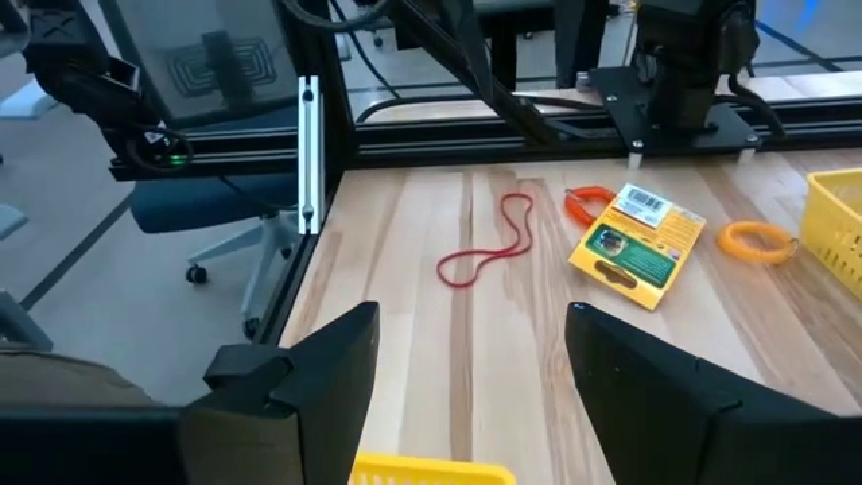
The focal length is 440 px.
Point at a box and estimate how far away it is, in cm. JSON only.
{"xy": [636, 244], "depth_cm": 33.9}
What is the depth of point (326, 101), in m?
0.434
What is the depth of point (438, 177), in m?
0.463
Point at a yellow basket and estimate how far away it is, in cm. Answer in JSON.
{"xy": [830, 235], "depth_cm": 31.0}
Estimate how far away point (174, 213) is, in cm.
106.9
